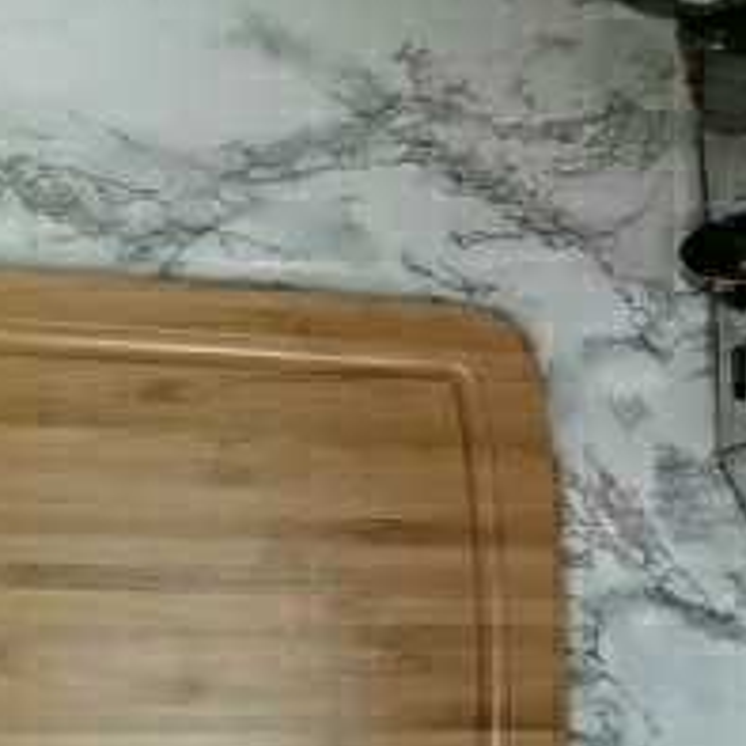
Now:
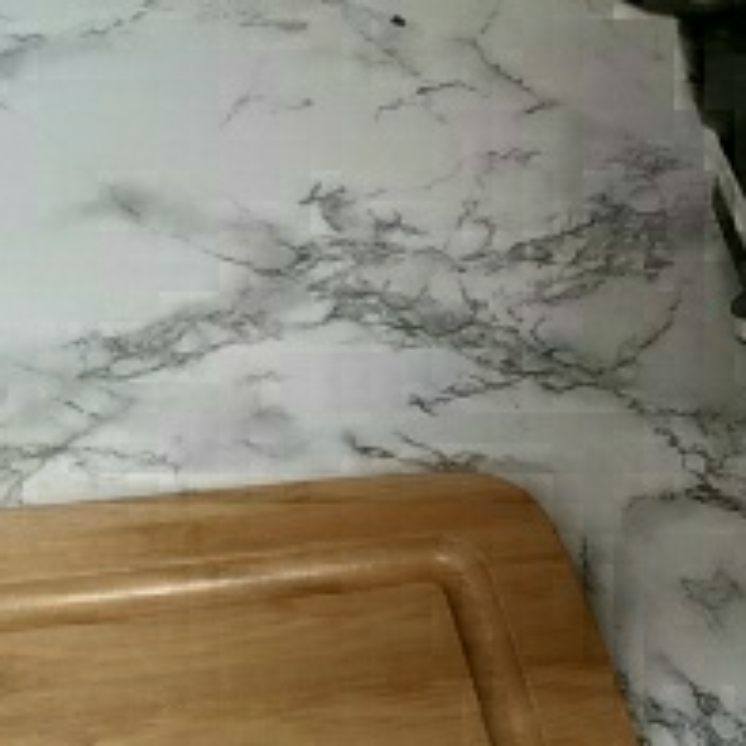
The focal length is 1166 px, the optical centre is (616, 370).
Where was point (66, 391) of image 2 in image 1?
[215, 185]
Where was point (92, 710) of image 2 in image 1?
[231, 424]
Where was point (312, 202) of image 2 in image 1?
[402, 58]
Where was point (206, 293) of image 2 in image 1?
[317, 123]
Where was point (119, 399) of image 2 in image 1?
[251, 198]
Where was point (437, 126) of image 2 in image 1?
[505, 4]
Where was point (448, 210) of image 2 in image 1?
[502, 83]
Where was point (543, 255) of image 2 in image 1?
[565, 135]
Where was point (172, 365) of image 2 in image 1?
[290, 178]
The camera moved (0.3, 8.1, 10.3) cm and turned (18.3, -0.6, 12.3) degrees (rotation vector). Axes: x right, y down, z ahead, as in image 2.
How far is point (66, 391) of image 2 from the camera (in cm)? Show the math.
Match in image 1: (215, 185)
Lens distortion: small
Without the rotation = (215, 185) rotated by (-18.3, 0.6, -12.3) degrees = (234, 648)
Disparity in y = 648 − 391 = 257 px
Pixels from centre = 648 − 370 = 278 px
Depth = (focal length × move down − pixels from centre × move ahead) ÷ disparity = (1166 × 8.1 − 278 × 10.3) ÷ 257 = (9444.6 − 2863.4) ÷ 257 = 6581.2 ÷ 257 = 25.6 cm
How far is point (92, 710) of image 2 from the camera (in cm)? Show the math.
Match in image 1: (231, 424)
Lens distortion: small
Without the rotation = (231, 424) rotated by (-18.3, 0.6, -12.3) degrees = (278, 902)
Disparity in y = 902 − 710 = 192 px
Pixels from centre = 902 − 370 = 532 px
Depth = (focal length × move down − pixels from centre × move ahead) ÷ disparity = (1166 × 8.1 − 532 × 10.3) ÷ 192 = (9444.6 − 5479.6) ÷ 192 = 3965 ÷ 192 = 20.7 cm
